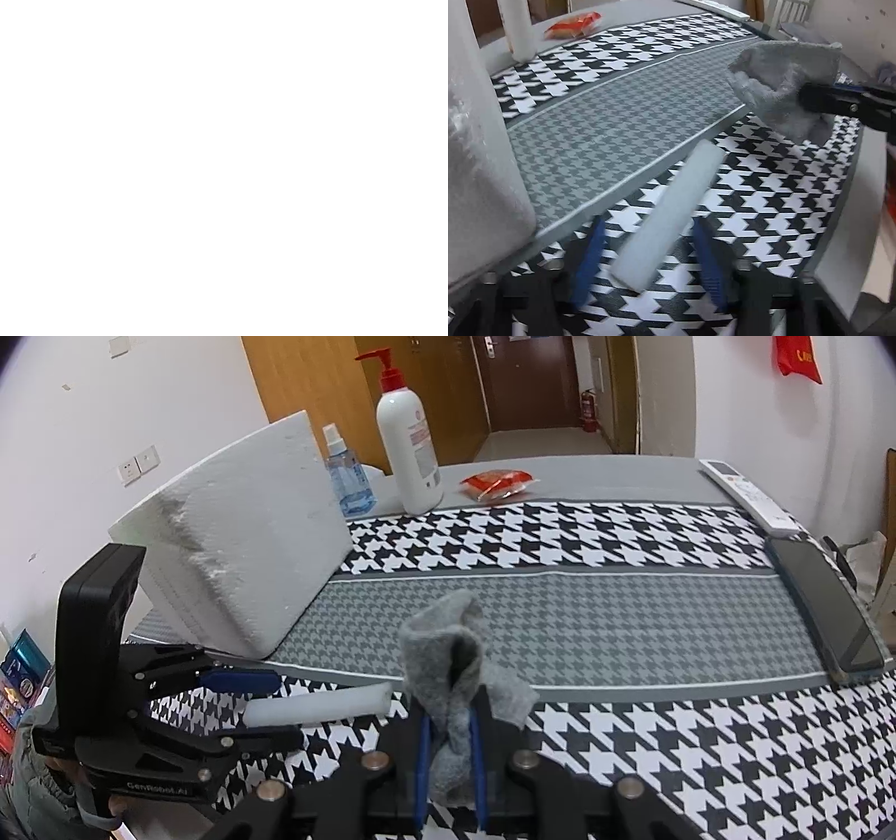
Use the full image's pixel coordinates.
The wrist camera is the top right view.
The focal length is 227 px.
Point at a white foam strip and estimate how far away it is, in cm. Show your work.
Position in the image: (669, 219)
Edges: (654, 205), (686, 226)
Apparent size = √((686 − 654)² + (226 − 205)²) = 38 px
Actual size ≈ 2.3 cm
Distance = focal length × actual size ÷ apparent size = 227 × 2.3 ÷ 38 = 13.7 cm
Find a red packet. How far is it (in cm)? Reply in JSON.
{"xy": [573, 24], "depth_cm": 27.3}
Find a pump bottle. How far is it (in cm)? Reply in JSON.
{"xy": [512, 6], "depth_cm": 18.0}
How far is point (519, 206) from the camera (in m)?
0.097
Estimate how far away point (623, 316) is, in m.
0.098
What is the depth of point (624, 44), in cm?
26.8
